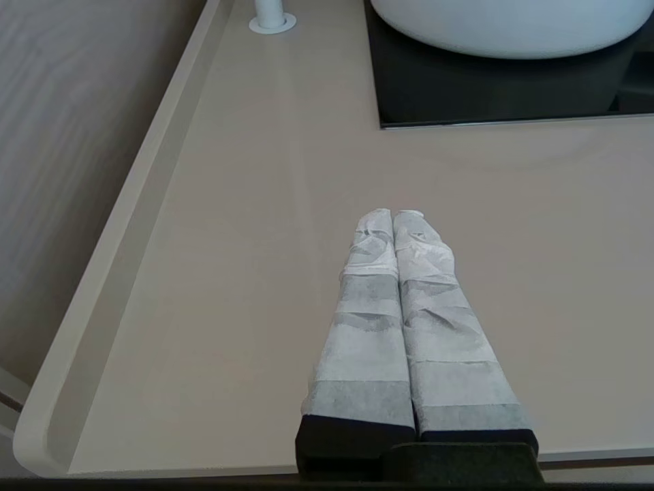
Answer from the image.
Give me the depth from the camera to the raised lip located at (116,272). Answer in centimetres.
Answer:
The raised lip located at (116,272) appears at a camera distance of 29.5 cm.
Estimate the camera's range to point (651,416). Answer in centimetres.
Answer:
Looking through the camera, point (651,416) is about 21.6 cm away.
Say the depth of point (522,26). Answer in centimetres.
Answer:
From the lens, point (522,26) is about 39.8 cm away.
